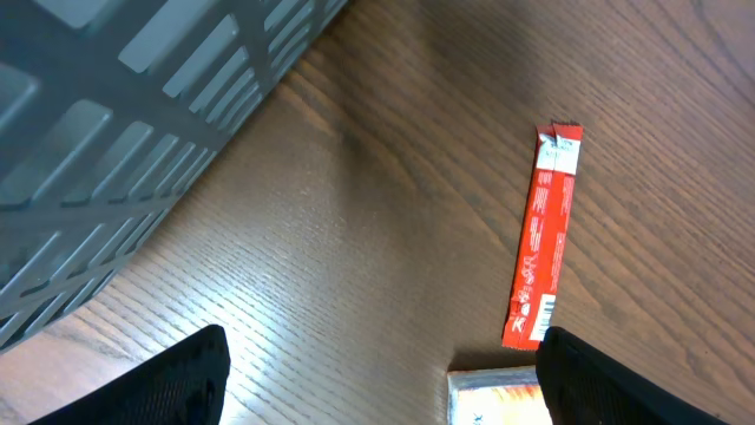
the red stick packet @ (559, 136) separation from fingertips	226 mm.
